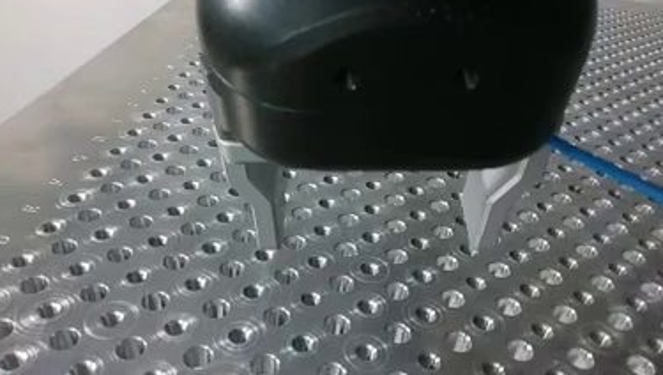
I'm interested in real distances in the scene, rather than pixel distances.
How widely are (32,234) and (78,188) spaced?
0.032 metres

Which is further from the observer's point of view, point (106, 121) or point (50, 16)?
point (50, 16)

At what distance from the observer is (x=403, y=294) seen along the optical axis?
192mm

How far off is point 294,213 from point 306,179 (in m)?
0.026

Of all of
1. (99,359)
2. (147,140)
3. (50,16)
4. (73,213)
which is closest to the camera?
(99,359)

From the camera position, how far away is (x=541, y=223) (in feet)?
0.777

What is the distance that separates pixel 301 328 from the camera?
0.565 feet

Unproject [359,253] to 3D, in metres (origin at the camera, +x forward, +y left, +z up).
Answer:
(0.207, -0.011, -0.026)

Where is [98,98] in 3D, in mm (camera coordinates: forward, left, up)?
(298, 127, 49)

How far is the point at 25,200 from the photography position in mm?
215

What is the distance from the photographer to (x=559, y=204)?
25.2 cm

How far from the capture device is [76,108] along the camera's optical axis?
286 mm

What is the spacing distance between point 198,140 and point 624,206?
0.687 ft

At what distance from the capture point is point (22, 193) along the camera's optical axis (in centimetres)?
21.8

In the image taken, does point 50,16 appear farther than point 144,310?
Yes

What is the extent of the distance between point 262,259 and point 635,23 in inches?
21.54

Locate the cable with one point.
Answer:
[626, 181]

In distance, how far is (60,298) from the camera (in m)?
0.174
